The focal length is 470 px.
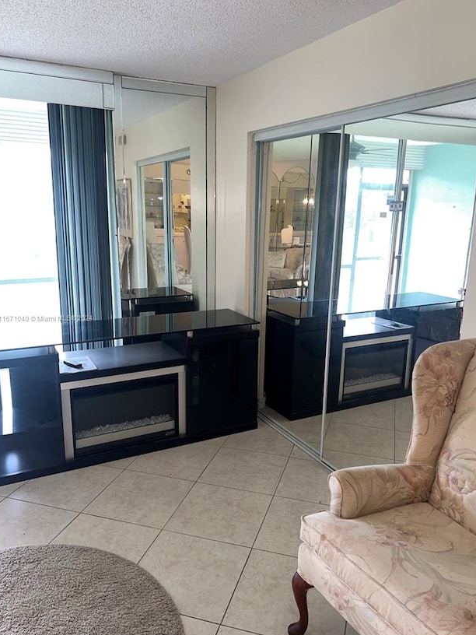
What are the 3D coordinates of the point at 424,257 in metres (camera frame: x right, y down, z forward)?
(0.94, -0.30, 2.36)

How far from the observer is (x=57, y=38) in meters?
2.67

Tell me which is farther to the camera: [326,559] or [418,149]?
[418,149]

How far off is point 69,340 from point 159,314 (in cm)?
104

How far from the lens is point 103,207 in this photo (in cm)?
358

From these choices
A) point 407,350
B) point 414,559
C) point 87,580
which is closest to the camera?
point 414,559

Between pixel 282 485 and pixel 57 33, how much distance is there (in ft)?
9.44

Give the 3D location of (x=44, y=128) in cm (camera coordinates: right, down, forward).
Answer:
(-139, -137, 339)

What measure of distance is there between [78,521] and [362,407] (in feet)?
5.78

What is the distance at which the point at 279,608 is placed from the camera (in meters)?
1.92

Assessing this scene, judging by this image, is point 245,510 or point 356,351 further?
point 356,351

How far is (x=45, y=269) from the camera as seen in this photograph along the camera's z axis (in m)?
3.61

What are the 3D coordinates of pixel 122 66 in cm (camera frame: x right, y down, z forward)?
(-79, -173, 323)

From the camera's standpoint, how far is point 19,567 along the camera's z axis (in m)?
2.10

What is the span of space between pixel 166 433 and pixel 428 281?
1.97 metres

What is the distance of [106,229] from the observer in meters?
3.62

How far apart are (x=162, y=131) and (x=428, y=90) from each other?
7.10 feet

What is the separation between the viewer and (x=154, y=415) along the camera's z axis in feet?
10.6

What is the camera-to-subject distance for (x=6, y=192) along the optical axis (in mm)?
3523

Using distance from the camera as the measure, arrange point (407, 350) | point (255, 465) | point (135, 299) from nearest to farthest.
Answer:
point (407, 350) < point (255, 465) < point (135, 299)

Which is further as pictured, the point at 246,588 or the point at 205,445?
the point at 205,445

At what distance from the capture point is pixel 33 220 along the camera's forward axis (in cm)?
359

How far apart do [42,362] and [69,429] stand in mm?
470
